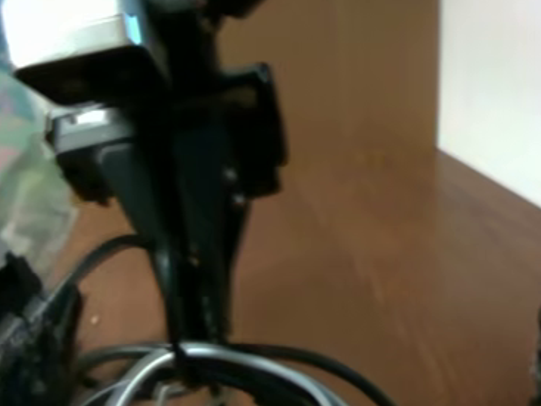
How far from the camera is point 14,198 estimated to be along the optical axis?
1002 mm

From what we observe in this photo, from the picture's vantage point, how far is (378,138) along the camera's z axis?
3.509 feet

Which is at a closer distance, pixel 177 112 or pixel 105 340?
pixel 177 112

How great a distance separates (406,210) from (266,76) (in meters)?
0.64

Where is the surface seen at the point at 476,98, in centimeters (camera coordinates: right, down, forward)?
(40.2, -20.3, 90.5)

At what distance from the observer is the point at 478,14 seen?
2.782 ft

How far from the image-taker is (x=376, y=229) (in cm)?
75.2

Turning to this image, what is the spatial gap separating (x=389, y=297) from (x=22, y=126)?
0.77 meters

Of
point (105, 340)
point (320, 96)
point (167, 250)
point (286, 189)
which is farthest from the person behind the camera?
point (320, 96)

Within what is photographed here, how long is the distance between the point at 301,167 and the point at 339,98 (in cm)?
17.1

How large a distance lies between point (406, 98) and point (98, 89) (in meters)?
0.97

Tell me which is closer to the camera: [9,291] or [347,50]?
[9,291]

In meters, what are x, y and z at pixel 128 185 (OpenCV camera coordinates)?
(-0.056, -0.007, 0.191)

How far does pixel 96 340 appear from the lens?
23.81 inches

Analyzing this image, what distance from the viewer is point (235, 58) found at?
3.132ft

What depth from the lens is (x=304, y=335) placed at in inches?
21.92

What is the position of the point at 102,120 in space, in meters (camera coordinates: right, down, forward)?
(-0.071, -0.035, 0.203)

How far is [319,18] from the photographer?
0.95m

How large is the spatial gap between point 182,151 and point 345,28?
86.6 cm

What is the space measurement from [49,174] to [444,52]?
34.01 inches

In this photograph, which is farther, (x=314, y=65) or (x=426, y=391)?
(x=314, y=65)

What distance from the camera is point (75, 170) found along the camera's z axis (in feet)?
0.66

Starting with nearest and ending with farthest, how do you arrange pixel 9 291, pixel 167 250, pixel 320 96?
pixel 167 250 → pixel 9 291 → pixel 320 96
